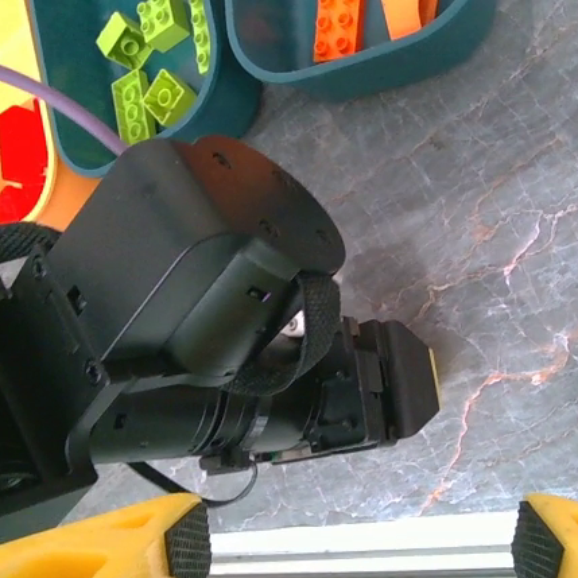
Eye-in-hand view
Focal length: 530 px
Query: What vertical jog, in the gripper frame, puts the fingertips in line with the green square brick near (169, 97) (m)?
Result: Go 0.049 m up.
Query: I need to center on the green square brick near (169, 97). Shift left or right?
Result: Looks like left.
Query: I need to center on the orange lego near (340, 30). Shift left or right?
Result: Looks like left.
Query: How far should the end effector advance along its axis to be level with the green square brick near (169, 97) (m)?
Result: Looks like 0.369 m.
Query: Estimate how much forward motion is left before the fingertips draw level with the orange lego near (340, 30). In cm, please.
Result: The orange lego near (340, 30): 32.8 cm.
